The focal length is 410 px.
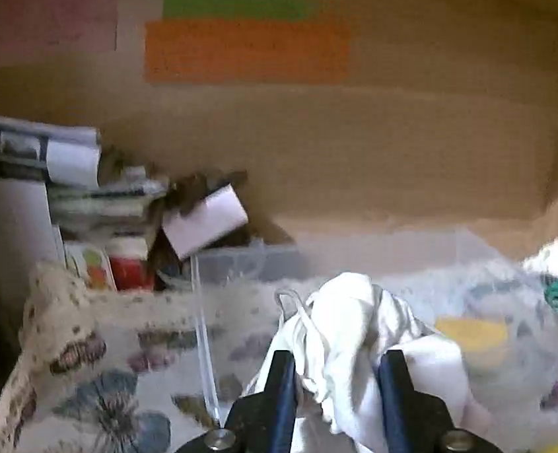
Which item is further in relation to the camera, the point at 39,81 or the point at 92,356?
the point at 39,81

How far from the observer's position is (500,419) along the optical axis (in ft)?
0.762

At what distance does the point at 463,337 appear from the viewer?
26.4 cm

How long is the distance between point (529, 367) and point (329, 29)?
0.353 meters

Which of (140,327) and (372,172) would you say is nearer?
(140,327)

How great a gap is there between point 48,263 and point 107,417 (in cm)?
12.7

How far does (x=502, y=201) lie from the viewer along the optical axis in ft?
1.609

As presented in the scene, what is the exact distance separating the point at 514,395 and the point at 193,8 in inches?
16.95

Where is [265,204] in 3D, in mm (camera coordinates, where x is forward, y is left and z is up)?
(438, 15, 24)

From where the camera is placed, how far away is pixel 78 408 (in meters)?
0.235

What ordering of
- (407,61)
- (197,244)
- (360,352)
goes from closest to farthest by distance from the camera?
1. (360,352)
2. (197,244)
3. (407,61)

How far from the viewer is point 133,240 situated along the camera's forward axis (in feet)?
1.026

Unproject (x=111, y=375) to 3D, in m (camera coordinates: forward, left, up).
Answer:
(0.267, 0.127, -0.105)

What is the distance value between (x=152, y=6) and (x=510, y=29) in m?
0.402

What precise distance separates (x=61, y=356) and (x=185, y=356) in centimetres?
10.7

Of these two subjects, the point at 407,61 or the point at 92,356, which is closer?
the point at 92,356

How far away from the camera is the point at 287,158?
0.423 meters

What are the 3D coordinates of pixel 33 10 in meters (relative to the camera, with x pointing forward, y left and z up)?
(0.308, 0.252, 0.217)

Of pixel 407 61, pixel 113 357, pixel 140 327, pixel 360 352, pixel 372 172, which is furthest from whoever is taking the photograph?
pixel 372 172

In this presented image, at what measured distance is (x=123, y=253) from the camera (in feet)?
1.027

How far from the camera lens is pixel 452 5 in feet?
1.234

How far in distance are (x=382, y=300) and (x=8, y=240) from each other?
27.9 centimetres

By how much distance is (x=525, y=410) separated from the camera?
23.8cm
